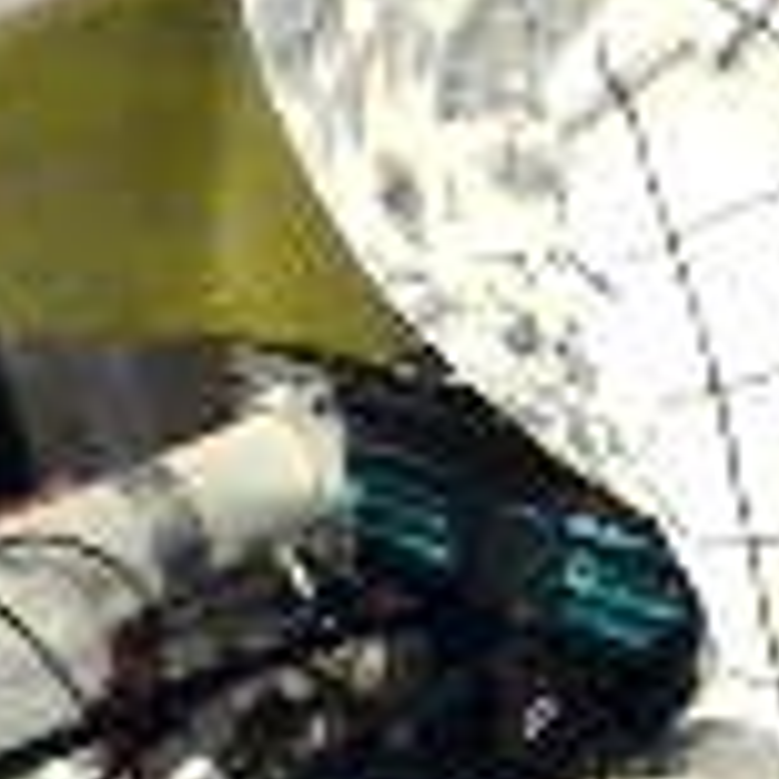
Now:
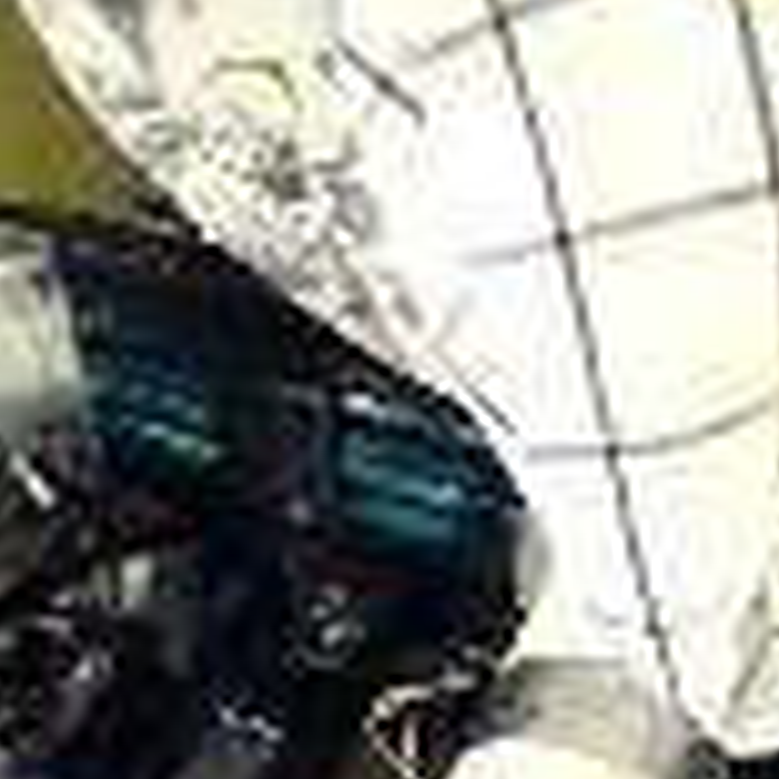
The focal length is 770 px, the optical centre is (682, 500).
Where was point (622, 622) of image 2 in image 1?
[760, 682]
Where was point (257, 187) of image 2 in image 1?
[504, 347]
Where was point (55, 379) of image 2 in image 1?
[324, 487]
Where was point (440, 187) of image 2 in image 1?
[636, 354]
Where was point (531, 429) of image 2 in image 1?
[695, 527]
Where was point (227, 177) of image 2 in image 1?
[481, 338]
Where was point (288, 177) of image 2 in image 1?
[529, 340]
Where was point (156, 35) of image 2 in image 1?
[429, 230]
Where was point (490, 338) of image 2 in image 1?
[669, 461]
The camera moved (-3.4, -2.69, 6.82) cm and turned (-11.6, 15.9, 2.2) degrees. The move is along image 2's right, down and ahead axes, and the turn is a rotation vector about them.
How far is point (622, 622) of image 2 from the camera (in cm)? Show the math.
Same point in image 1: (760, 682)
Lens distortion: small
With the camera's turn undone = (760, 682) rotated by (11.6, -15.9, -2.2) degrees = (549, 524)
Shift in y = 524 − 622 = -98 px
Pixels from centre = 524 − 500 = 24 px
Depth = (focal length × move down − pixels from centre × move ahead) / shift = (770 × (-2.69) − 24 × 6.82) / (-98) = (-2071.3 − 163.68) / (-98) = -2234.98 / (-98) = 22.8 cm
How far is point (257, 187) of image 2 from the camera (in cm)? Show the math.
Same point in image 1: (504, 347)
Lens distortion: too large to triangulate
Depth ≈ 27.2 cm
